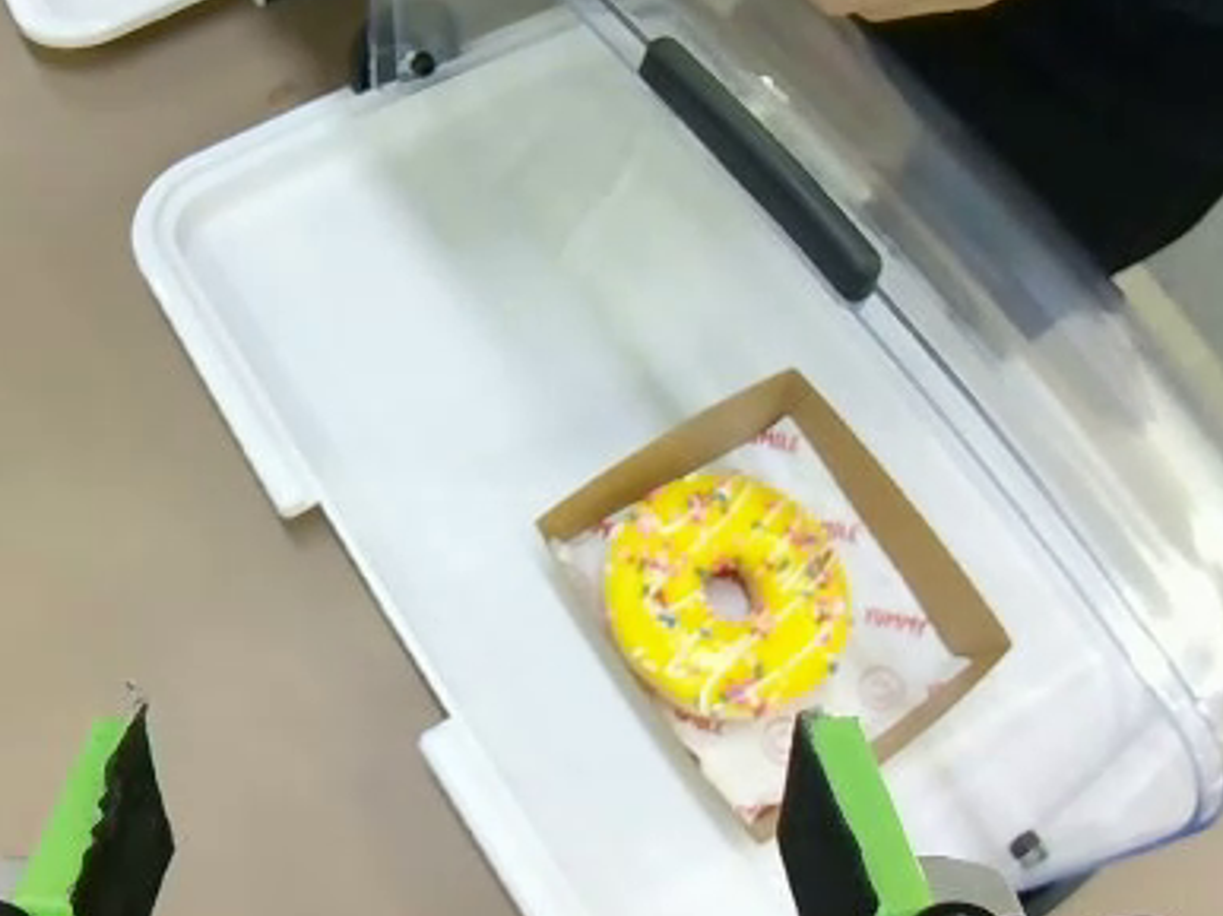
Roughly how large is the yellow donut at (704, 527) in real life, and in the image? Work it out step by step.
True span: about 9.0 cm
Edges: (675, 484), (776, 706)
Span in pixels = sqrt((776 - 675)^2 + (706 - 484)^2) = 244 px
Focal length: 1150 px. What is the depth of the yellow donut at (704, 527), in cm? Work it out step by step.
Depth = focal length * true span / span in pixels = 1150 * 9.0 / 244 = 42.4 cm
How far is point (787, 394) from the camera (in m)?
0.448
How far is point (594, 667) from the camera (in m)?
0.423
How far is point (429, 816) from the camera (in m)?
0.402
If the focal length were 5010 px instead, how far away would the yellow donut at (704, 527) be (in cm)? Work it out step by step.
Depth = focal length * true span / span in pixels = 5010 * 9.0 / 244 = 184.8 cm
